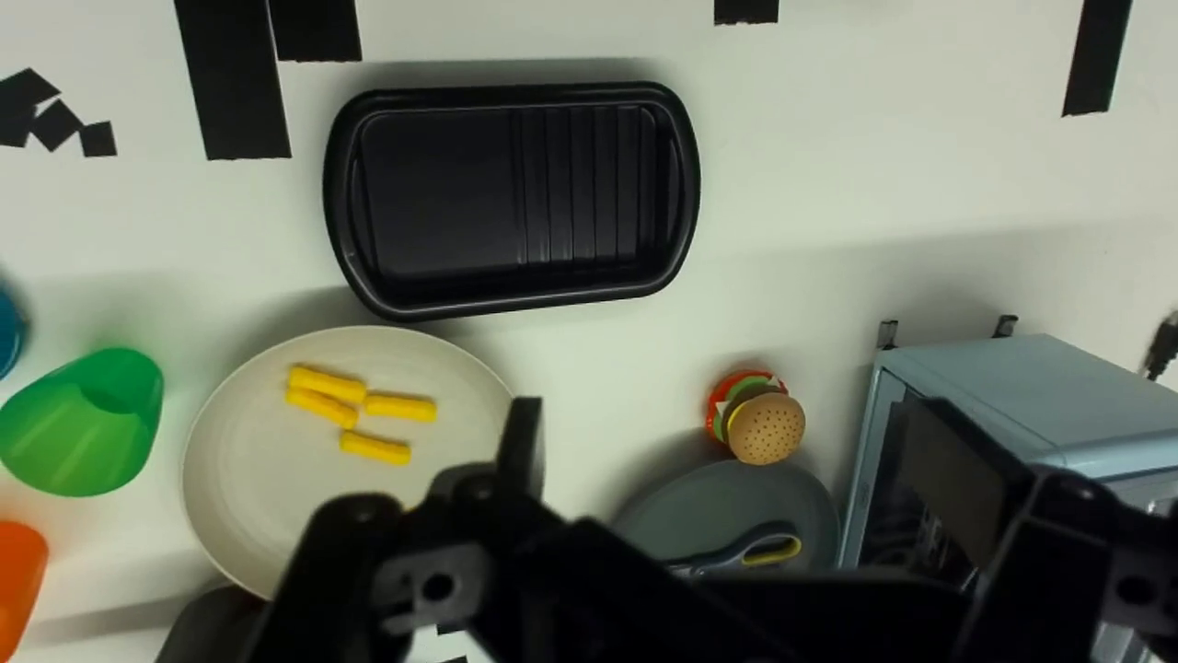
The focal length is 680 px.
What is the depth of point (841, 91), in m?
0.509
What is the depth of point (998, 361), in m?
0.576
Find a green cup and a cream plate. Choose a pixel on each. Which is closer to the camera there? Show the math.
Green cup: at (77, 434), depth ≈ 42.6 cm
Cream plate: at (267, 515), depth ≈ 51.9 cm
Depths: 42.6 < 51.9
Closer to the camera: green cup
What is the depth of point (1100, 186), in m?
0.609
